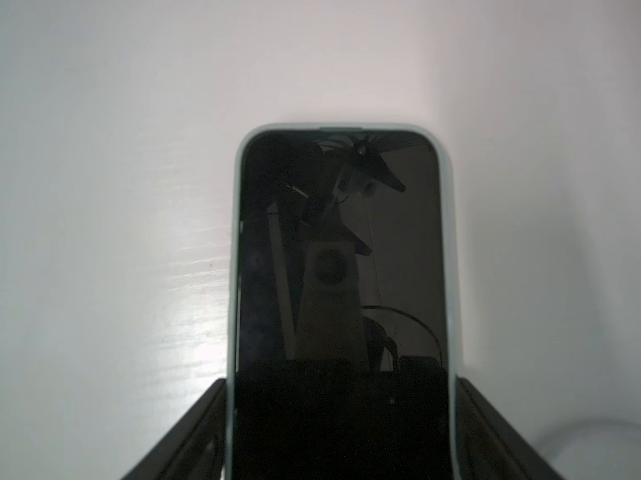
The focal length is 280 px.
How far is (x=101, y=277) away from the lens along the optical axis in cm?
11.4

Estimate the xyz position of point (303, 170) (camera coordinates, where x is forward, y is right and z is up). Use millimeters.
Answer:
(100, -6, 23)

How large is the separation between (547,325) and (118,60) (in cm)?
19.7

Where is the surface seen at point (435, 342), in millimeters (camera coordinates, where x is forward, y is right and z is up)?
(91, 38, -31)

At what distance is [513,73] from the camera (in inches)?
4.24

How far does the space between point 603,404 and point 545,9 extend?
0.145 metres

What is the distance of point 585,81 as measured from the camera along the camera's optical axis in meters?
0.105

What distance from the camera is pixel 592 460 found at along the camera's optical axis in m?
0.093

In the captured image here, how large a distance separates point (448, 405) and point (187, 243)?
10.7cm

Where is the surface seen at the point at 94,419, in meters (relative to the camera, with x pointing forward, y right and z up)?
(0.109, -0.080, -0.060)

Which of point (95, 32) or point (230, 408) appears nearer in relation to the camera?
point (230, 408)

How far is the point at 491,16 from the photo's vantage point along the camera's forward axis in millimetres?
111

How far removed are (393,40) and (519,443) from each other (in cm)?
13.2

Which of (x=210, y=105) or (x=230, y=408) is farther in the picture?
(x=210, y=105)

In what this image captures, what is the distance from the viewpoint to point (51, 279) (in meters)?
0.116

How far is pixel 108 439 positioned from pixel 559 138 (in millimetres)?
198

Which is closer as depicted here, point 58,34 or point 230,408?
point 230,408

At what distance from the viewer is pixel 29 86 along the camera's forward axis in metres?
0.125

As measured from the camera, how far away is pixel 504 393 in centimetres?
9.7

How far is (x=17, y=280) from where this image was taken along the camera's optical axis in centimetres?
11.7

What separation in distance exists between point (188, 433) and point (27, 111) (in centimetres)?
13.9
